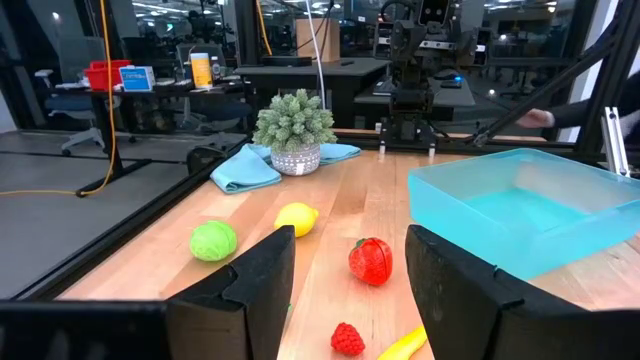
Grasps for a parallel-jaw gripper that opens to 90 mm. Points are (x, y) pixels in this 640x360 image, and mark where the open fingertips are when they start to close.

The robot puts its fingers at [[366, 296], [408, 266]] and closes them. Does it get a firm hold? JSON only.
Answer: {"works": false, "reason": "slips"}

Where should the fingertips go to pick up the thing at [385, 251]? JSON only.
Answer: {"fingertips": [[342, 252], [401, 289]]}

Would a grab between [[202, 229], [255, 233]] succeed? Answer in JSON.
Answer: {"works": false, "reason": "misses"}

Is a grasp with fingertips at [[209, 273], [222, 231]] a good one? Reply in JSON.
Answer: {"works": true}

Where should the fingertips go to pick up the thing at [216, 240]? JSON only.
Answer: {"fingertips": [[183, 266], [241, 234]]}

